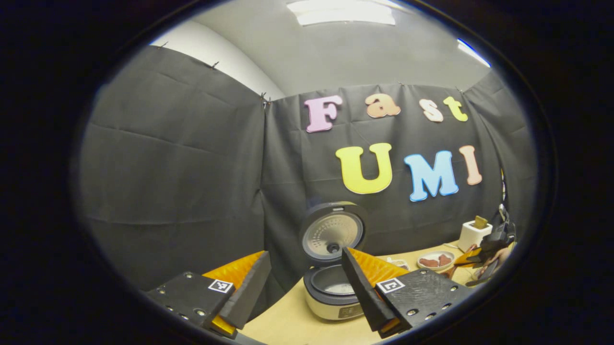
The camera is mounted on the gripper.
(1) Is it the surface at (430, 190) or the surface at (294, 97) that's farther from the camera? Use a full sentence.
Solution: As for the surface at (430, 190) and the surface at (294, 97), the farther away is the surface at (294, 97).
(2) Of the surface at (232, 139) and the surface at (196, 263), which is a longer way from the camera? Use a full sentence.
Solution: Of the pair the surface at (232, 139) and the surface at (196, 263), the one farther out is the surface at (232, 139).
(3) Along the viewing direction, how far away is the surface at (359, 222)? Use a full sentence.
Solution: The camera is separated from the surface at (359, 222) by 477 millimetres.
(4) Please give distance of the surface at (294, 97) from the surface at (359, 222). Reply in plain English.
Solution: Straight-line distance, the surface at (294, 97) to the surface at (359, 222): 1273 millimetres.
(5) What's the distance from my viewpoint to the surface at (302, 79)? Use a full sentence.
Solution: The camera sees the surface at (302, 79) at a depth of 2384 millimetres.
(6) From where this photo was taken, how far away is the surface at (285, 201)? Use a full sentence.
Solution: The image puts the surface at (285, 201) at a depth of 988 millimetres.
